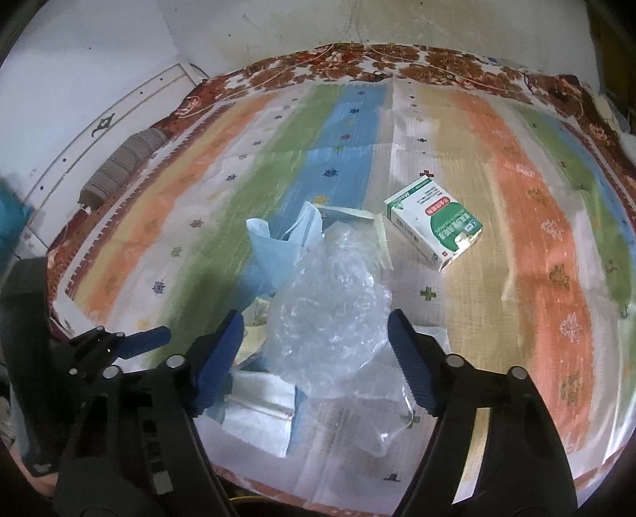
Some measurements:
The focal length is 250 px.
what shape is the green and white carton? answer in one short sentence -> it's a rectangular box.
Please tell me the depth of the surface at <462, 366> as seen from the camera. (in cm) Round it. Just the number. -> 7
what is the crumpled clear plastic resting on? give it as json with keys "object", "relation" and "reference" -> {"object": "crumpled clear plastic", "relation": "on", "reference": "striped cloth"}
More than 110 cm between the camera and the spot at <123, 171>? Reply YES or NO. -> NO
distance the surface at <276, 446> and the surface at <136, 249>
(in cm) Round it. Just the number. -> 39
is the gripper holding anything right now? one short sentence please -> no, the gripper's jaws are open and it isn't holding anything.
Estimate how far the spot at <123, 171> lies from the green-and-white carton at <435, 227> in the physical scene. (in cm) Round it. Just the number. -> 88
